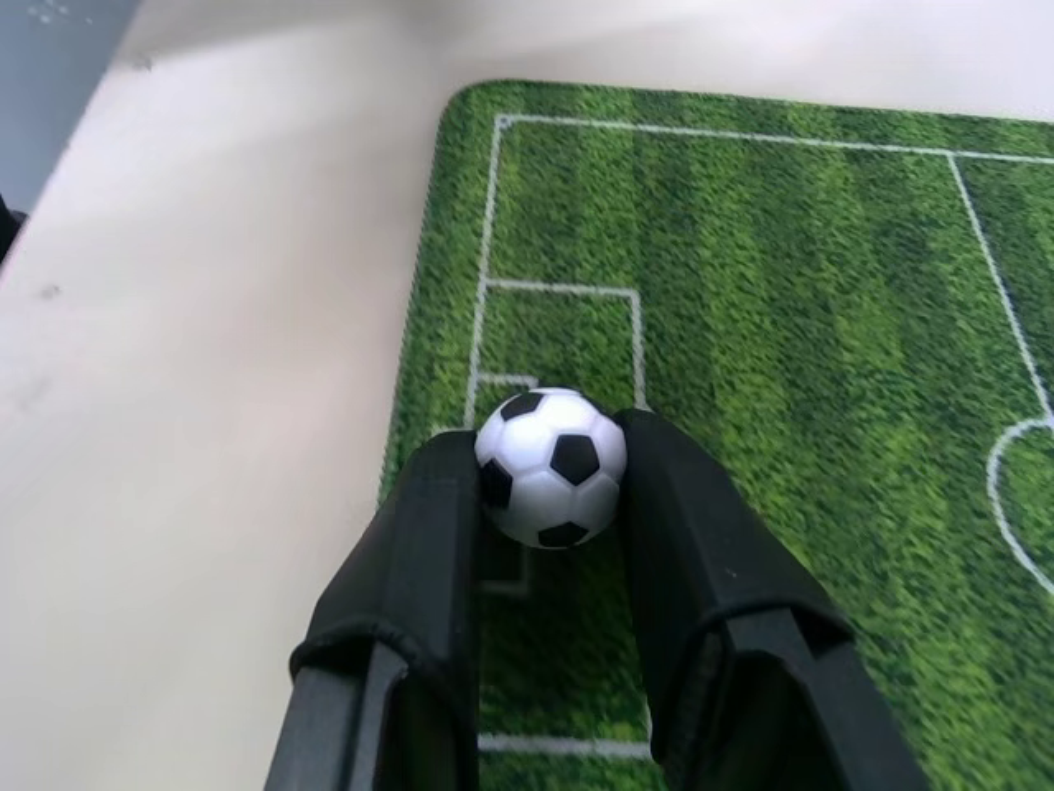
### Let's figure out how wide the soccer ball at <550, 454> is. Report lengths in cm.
1.9

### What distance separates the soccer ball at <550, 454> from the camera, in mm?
85

